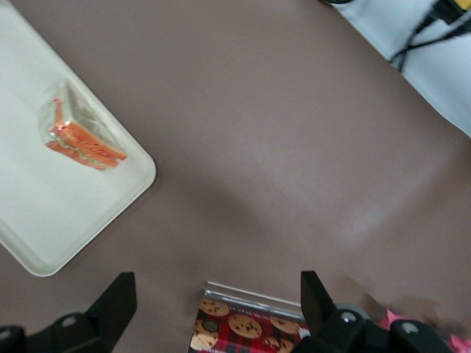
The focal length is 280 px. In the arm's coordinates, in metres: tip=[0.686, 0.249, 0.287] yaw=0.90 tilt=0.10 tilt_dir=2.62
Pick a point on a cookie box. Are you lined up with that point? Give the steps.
Cookie box: at (243, 326)
Where the gripper would land: (236, 204)
Gap right in the picture ≈ 0.007 m
Gap up in the picture ≈ -0.160 m
Picture right, in the arm's axes = (cos(yaw), sin(yaw)) = (cos(0.90), sin(0.90)) = (0.622, 0.783)
Picture up, in the arm's axes = (-sin(yaw), cos(yaw)) = (-0.783, 0.622)
Move = gap right * picture right + gap up * picture up = 0.007 * (0.622, 0.783) + (-0.160) * (-0.783, 0.622) = (0.130, -0.094) m
Target = tip + move = (0.686, 0.249) + (0.130, -0.094) = (0.816, 0.155) m
Length of the move = sqrt(0.130^2 + (-0.094)^2) = 0.160 m
Lined up (within 0.02 m)? 0.160 >= 0.02, so no
